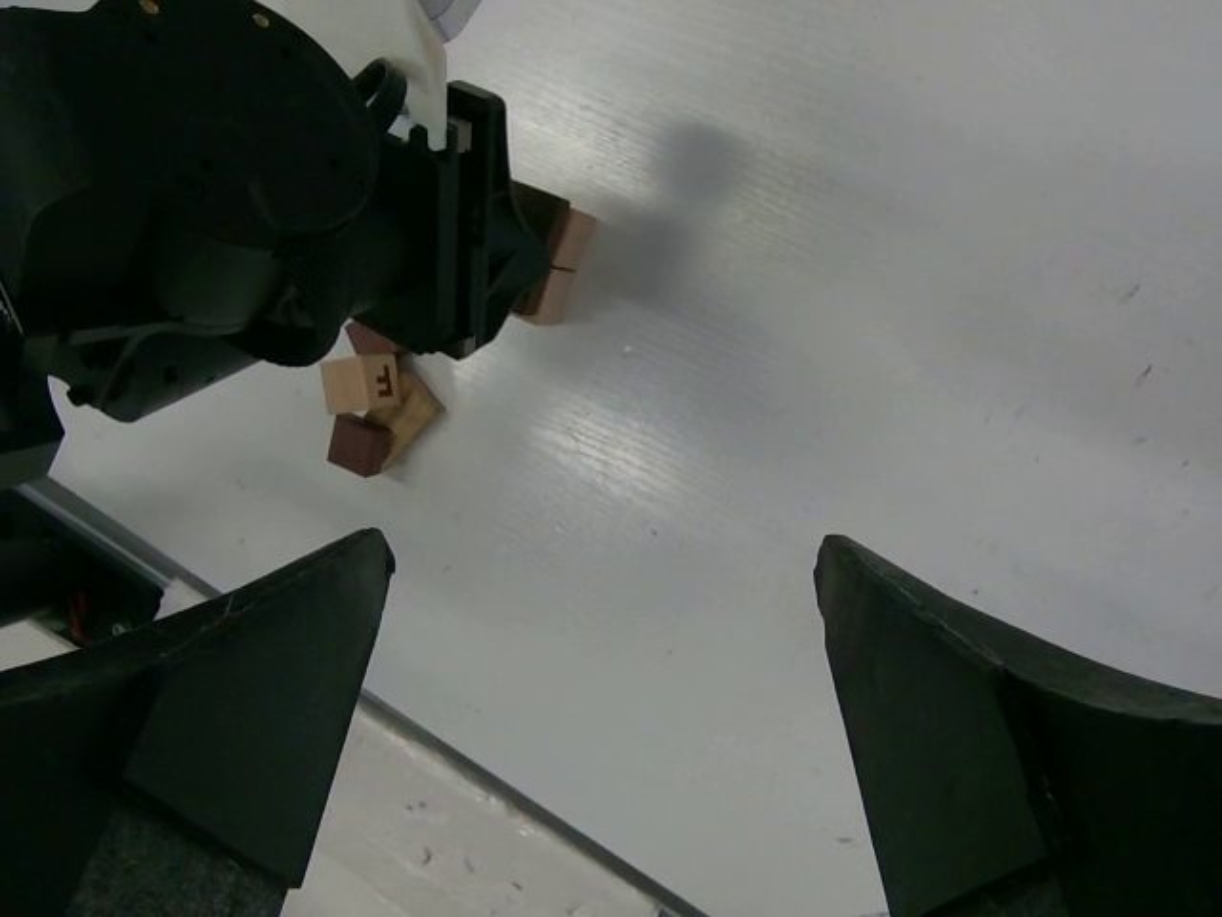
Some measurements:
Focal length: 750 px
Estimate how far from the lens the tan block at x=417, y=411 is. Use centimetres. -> approx. 43.7 cm
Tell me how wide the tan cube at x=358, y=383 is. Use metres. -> approx. 0.039 m
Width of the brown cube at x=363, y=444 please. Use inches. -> approx. 1.3 in
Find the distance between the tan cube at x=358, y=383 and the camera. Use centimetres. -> approx. 41.2 cm
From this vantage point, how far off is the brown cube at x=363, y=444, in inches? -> approx. 17.2 in
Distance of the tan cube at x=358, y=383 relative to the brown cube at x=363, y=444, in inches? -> approx. 1.6 in
